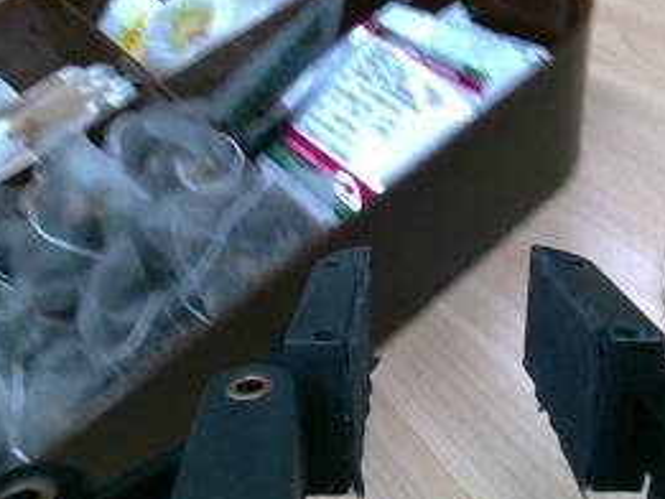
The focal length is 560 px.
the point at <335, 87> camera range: 0.19 m
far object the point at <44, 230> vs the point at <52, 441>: the point at <44, 230>
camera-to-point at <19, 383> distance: 0.15 m
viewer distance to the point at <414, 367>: 0.18 m
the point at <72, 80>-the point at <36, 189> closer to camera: the point at <36, 189>
